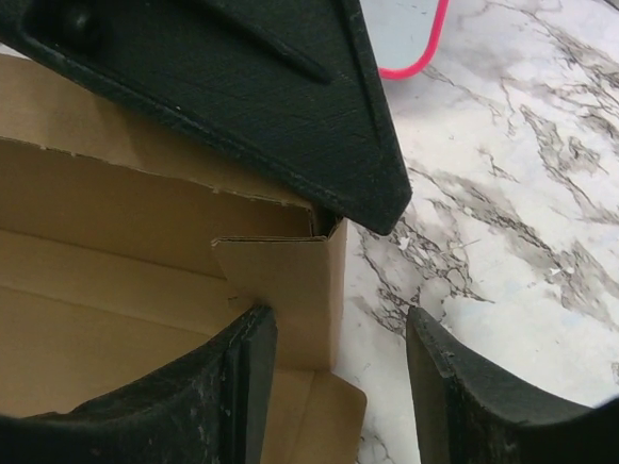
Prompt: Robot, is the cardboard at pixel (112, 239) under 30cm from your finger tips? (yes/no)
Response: Yes

